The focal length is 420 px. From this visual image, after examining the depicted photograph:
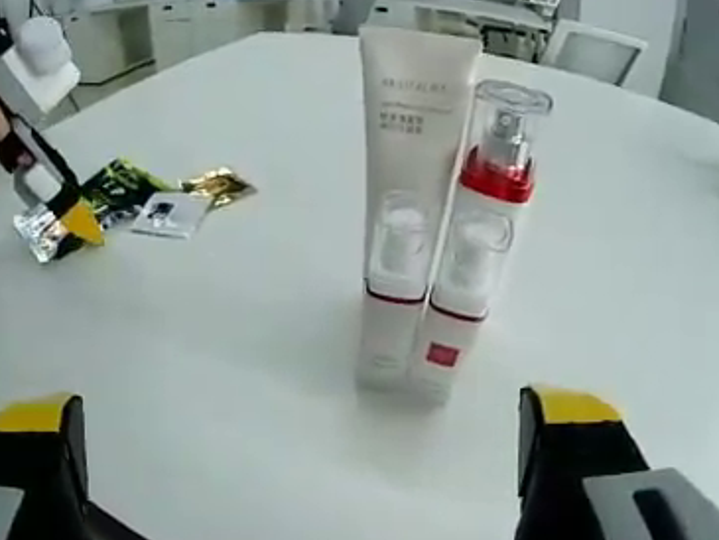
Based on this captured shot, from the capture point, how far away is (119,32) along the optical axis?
271.4 centimetres

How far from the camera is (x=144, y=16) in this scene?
2.803 meters

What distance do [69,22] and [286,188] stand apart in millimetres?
3633

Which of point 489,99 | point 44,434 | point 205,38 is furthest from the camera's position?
point 205,38

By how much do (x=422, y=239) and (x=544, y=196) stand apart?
0.312 m

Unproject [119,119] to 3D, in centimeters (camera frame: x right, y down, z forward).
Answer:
(-37.6, -23.2, 54.4)

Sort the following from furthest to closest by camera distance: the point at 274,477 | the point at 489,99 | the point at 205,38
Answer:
the point at 205,38 > the point at 274,477 > the point at 489,99

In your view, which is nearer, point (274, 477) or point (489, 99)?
point (489, 99)

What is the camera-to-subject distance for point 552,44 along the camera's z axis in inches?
36.26

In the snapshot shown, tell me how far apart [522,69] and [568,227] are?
68.7cm

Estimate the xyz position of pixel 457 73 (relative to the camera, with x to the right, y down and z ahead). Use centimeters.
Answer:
(5.0, -9.2, 18.0)

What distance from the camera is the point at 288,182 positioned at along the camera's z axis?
416 millimetres

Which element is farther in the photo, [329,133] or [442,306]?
[329,133]

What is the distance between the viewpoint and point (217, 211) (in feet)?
1.213

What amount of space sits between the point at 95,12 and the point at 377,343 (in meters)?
3.697

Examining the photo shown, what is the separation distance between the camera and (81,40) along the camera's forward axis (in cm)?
255.0

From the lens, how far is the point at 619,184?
46.6 cm

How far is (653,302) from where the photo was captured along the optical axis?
0.304m

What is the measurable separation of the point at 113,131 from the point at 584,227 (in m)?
0.626

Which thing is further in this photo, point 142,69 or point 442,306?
point 142,69

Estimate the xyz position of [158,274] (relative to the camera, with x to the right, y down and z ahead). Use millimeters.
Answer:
(-157, 7, 301)

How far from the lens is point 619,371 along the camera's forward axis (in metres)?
0.253

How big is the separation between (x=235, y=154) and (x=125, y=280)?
226 mm
